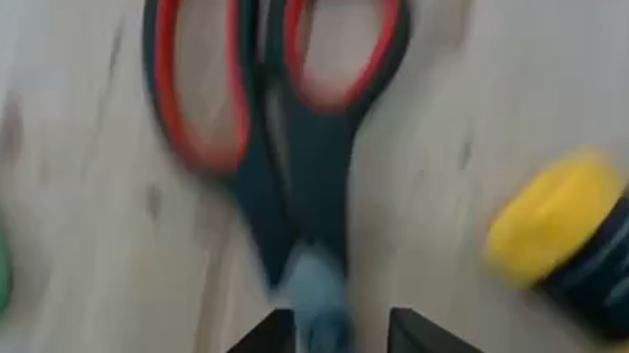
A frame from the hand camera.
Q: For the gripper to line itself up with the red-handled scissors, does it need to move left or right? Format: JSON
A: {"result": "left"}
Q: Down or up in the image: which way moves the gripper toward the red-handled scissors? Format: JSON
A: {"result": "up"}
